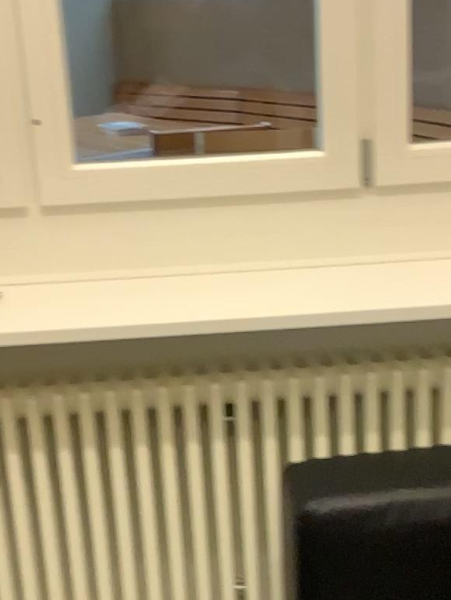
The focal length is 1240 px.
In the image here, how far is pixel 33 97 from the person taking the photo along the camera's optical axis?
88.1 inches

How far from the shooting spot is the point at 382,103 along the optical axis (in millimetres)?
2260

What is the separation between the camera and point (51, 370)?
2.15m

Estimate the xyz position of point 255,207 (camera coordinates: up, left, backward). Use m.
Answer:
(0.17, -0.05, -2.32)

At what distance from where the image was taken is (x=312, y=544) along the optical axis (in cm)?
193

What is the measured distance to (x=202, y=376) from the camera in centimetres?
220

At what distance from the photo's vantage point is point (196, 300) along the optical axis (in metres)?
2.12

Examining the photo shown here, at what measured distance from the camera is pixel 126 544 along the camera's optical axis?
227 centimetres

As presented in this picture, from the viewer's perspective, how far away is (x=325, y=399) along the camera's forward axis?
220cm

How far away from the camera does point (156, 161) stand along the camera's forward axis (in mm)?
2316
